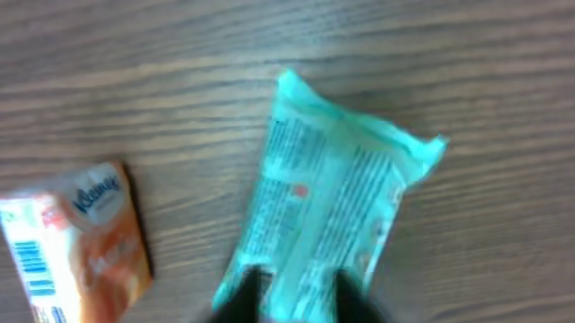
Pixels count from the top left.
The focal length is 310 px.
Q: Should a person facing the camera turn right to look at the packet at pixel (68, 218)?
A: Yes.
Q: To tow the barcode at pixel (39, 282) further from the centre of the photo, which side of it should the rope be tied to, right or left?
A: Left.
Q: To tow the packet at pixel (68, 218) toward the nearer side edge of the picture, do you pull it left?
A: Yes.
